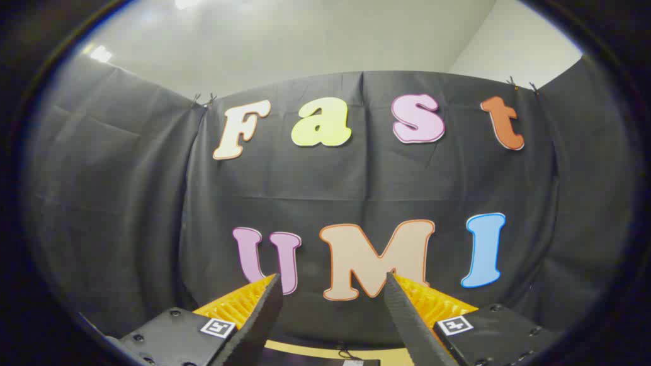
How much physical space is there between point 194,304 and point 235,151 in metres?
0.876

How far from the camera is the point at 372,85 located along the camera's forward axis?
0.765m

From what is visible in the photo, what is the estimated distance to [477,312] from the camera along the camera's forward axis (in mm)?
56

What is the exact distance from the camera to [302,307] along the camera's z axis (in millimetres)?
616

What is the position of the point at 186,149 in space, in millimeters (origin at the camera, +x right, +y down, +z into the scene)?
(-709, -203, 870)

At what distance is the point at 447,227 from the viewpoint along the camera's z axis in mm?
565

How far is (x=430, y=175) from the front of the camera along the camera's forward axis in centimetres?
61.7

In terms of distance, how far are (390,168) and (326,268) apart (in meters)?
0.432

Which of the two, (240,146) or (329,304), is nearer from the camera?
(329,304)

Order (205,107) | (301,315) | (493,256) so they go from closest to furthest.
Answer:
1. (493,256)
2. (301,315)
3. (205,107)

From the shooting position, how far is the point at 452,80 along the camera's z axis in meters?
0.689

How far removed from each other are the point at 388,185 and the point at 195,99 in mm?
1201

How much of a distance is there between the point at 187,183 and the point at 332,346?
1.032 m

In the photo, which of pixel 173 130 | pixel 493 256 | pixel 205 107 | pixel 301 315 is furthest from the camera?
pixel 205 107

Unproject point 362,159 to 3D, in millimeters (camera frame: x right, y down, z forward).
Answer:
(122, -91, 679)

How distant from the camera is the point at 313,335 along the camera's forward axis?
58.3cm

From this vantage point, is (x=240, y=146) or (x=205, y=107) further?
(x=205, y=107)

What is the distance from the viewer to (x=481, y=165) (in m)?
0.578

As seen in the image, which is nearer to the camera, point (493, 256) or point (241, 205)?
point (493, 256)

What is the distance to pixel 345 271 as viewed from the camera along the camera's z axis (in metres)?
0.599

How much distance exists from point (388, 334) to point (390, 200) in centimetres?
57.0

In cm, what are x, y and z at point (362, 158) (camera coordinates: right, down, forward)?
(12.4, -9.4, 67.9)

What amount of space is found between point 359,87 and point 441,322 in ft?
2.966
